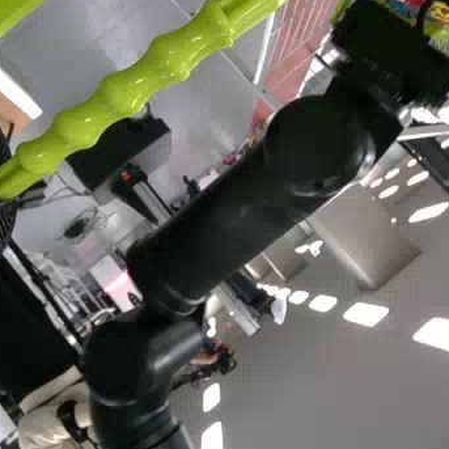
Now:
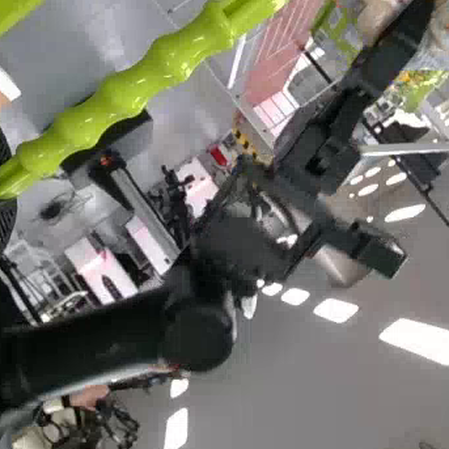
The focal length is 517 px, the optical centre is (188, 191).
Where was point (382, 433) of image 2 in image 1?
[424, 435]
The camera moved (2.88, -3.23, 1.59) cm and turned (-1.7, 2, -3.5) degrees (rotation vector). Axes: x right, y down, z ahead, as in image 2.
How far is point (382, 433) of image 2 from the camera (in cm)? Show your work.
Match in image 1: (424, 435)
Lens distortion: small
Corrected for the turn = (424, 435) rotated by (1.7, -2, 3.5) degrees = (385, 426)
Disparity in y = 426 - 433 = -7 px, too small to triangulate
Estimated depth ≈ 314.6 cm
